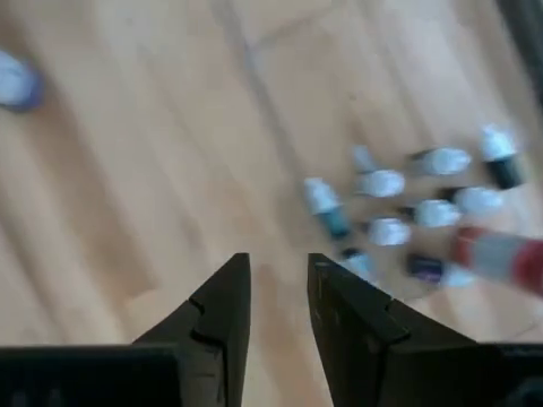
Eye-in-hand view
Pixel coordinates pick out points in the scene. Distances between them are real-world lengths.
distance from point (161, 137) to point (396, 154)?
17.7 cm
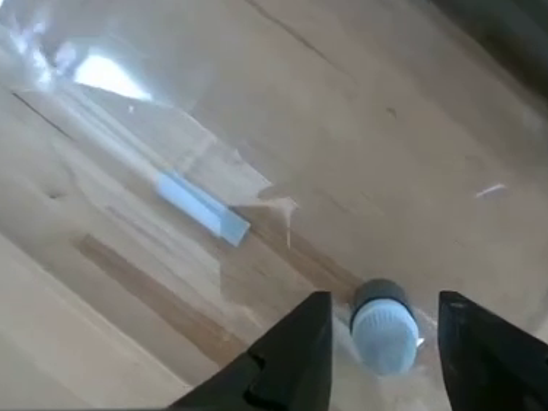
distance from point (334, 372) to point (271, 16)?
11.9 cm
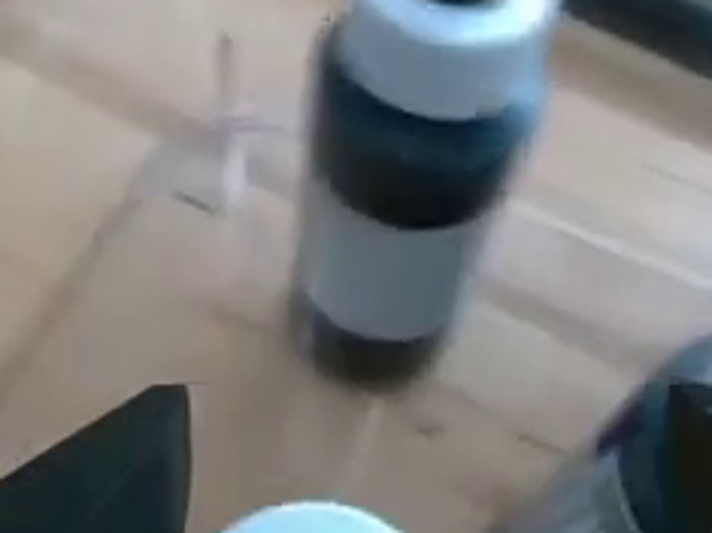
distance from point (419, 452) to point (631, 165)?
9.6 cm
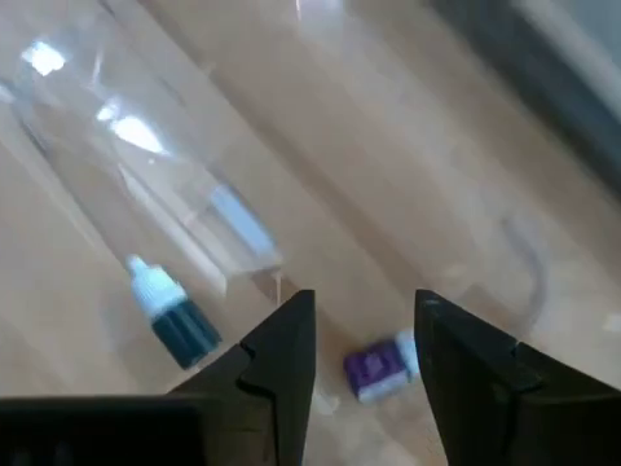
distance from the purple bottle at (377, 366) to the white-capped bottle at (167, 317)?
8.4 cm
